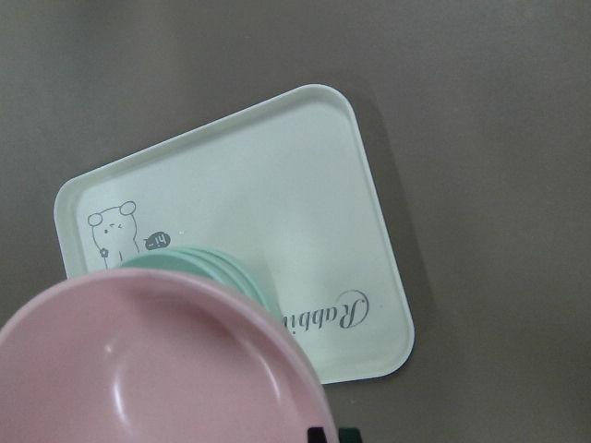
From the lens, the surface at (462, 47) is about 29 centimeters away.
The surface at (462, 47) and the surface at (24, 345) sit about 31 centimeters from each other.
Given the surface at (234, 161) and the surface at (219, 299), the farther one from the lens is the surface at (234, 161).
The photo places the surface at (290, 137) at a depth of 34 centimeters.
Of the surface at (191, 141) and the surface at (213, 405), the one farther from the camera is the surface at (191, 141).
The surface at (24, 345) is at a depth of 20 centimeters.
